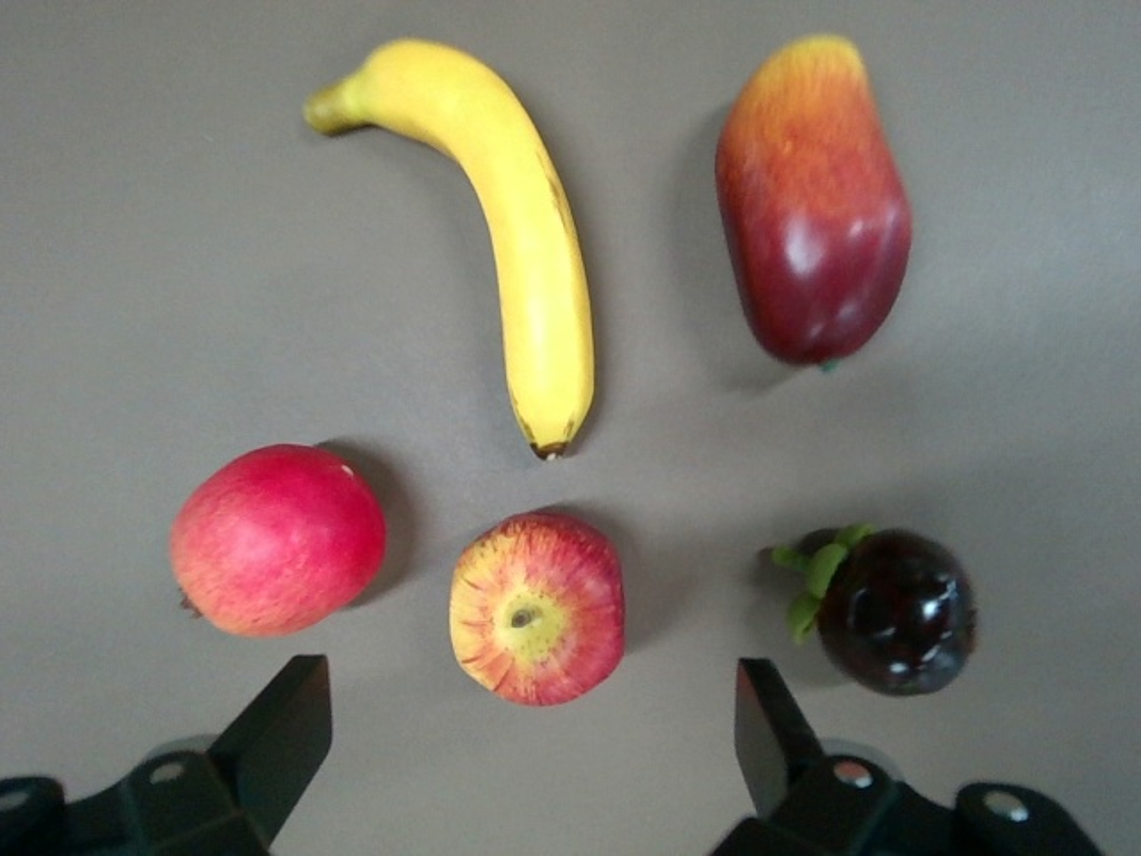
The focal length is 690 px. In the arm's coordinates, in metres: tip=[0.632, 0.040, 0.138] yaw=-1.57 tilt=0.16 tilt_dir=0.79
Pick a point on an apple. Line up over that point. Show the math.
Apple: at (537, 616)
Where the gripper would land: (572, 616)
Gap right in the image: about -0.013 m
Gap up in the image: about -0.001 m
Image right, in the arm's axes = (cos(yaw), sin(yaw)) = (cos(-1.57), sin(-1.57)) = (0.001, -1.000)
Image up, in the arm's axes = (-sin(yaw), cos(yaw)) = (1.000, 0.001)
Move = gap right * image right + gap up * image up = -0.013 * (0.001, -1.000) + (-0.001) * (1.000, 0.001) = (-0.001, 0.013) m
Goal = tip + move = (0.632, 0.040) + (-0.001, 0.013) = (0.631, 0.053) m
Length of the move = sqrt((-0.001)^2 + 0.013^2) = 0.013 m
Lined up before moving (within 0.02 m)? 0.013 < 0.02, so yes
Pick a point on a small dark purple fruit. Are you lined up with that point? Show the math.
Small dark purple fruit: at (888, 598)
Where the gripper would land: (572, 616)
Gap right in the image: about 0.112 m
Gap up in the image: about 0.004 m
Image right, in the arm's axes = (cos(yaw), sin(yaw)) = (cos(-1.57), sin(-1.57)) = (0.001, -1.000)
Image up, in the arm's axes = (-sin(yaw), cos(yaw)) = (1.000, 0.001)
Move = gap right * image right + gap up * image up = 0.112 * (0.001, -1.000) + 0.004 * (1.000, 0.001) = (0.004, -0.112) m
Goal = tip + move = (0.632, 0.040) + (0.004, -0.112) = (0.636, -0.072) m
Length of the move = sqrt(0.004^2 + (-0.112)^2) = 0.112 m
Lined up (within 0.02 m)? 0.112 >= 0.02, so no
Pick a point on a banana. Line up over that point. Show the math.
Banana: at (421, 90)
Where the gripper would land: (572, 616)
Gap right in the image: about -0.060 m
Gap up in the image: about 0.205 m
Image right, in the arm's axes = (cos(yaw), sin(yaw)) = (cos(-1.57), sin(-1.57)) = (0.001, -1.000)
Image up, in the arm's axes = (-sin(yaw), cos(yaw)) = (1.000, 0.001)
Move = gap right * image right + gap up * image up = -0.060 * (0.001, -1.000) + 0.205 * (1.000, 0.001) = (0.205, 0.060) m
Goal = tip + move = (0.632, 0.040) + (0.205, 0.060) = (0.837, 0.100) m
Length of the move = sqrt(0.205^2 + 0.060^2) = 0.214 m
Lined up before moving (within 0.02 m)? 0.214 >= 0.02, so no
